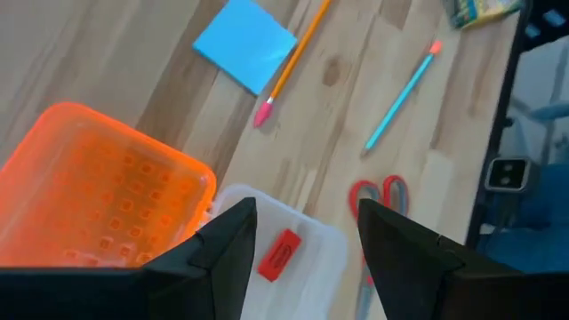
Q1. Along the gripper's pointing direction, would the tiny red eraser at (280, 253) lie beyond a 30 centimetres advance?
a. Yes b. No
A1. b. No

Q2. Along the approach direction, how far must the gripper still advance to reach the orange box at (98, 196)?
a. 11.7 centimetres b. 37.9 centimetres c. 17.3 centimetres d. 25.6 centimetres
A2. a. 11.7 centimetres

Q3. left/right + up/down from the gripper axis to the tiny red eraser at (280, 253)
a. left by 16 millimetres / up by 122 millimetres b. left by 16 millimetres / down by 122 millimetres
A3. b. left by 16 millimetres / down by 122 millimetres

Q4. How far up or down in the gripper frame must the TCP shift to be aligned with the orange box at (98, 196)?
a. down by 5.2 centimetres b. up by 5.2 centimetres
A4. a. down by 5.2 centimetres

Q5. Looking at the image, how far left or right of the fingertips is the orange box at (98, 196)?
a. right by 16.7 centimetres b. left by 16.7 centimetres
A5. b. left by 16.7 centimetres

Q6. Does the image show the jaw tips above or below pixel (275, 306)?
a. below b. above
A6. b. above

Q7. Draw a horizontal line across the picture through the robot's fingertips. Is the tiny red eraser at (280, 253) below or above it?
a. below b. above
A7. a. below

